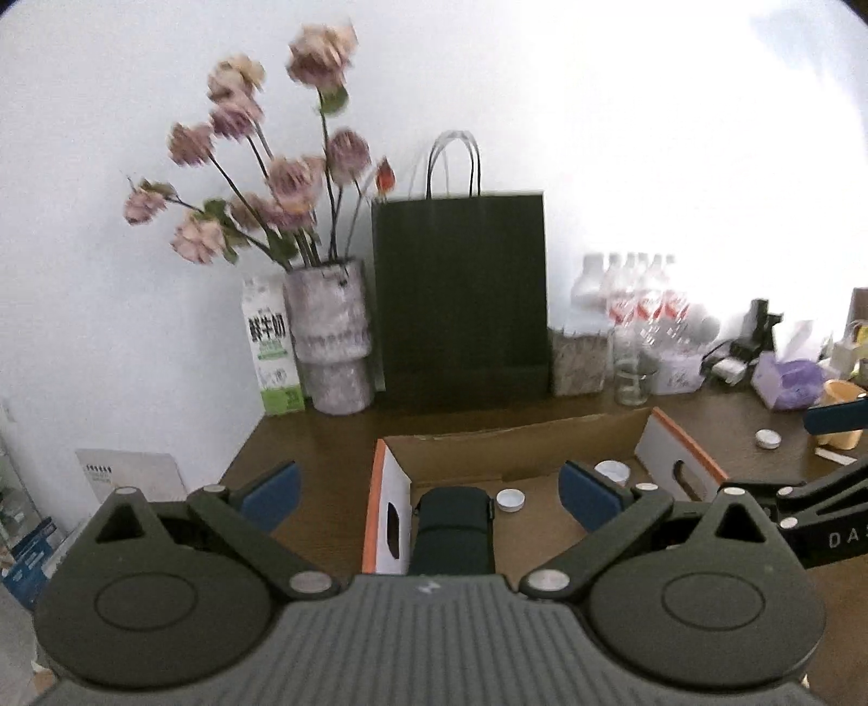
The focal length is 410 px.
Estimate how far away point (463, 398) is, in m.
0.638
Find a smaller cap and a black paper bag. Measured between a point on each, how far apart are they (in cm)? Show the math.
Smaller cap: pixel (766, 440), depth ≈ 42.7 cm
Black paper bag: pixel (459, 265), depth ≈ 57.5 cm
Offset in the image plane ≈ 50.9 cm
Depth offset = 57.5 - 42.7 = 14.8 cm
Distance = √(offset in the image plane² + depth offset²) = √(50.9² + 14.8²) = 53.0 cm
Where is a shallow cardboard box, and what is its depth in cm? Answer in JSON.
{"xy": [525, 459], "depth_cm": 45.5}
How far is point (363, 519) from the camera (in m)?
0.419
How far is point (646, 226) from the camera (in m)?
0.646
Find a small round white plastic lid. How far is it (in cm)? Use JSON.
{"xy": [510, 501], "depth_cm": 40.9}
